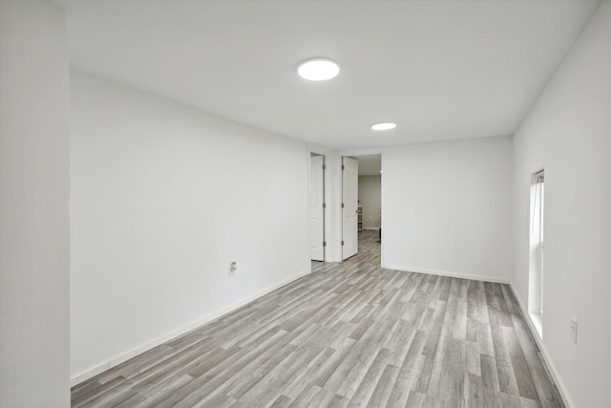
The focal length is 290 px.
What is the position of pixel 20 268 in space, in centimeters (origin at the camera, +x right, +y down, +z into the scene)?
(-132, 30, 135)

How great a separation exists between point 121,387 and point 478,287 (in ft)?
14.9

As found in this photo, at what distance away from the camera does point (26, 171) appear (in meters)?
1.37

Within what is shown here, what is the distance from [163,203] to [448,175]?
173 inches

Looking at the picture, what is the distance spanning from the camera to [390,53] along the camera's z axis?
1.91m

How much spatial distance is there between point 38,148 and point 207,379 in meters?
1.85

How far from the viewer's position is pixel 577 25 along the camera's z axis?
1593mm

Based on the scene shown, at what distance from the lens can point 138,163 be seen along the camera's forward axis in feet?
8.40

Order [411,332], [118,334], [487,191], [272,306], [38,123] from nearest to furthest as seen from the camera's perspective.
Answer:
[38,123] → [118,334] → [411,332] → [272,306] → [487,191]

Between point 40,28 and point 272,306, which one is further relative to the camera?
point 272,306

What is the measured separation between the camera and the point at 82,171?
2.18 m

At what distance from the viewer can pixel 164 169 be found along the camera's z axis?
9.12ft

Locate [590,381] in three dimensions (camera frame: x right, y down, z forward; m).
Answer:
(1.50, 0.94, 1.54)

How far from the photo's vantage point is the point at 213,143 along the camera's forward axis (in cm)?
331

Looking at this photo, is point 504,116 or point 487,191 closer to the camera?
point 504,116

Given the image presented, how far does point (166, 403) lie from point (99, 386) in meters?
0.60

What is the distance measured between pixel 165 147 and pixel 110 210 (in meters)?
0.77

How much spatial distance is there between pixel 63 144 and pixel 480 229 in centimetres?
526

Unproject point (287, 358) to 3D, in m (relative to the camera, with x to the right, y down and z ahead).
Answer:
(-0.15, 1.30, 2.46)

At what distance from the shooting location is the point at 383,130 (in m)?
4.09

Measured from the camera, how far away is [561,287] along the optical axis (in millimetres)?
2027

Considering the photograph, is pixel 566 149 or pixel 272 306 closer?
pixel 566 149

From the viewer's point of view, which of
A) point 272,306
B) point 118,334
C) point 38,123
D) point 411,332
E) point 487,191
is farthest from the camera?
point 487,191
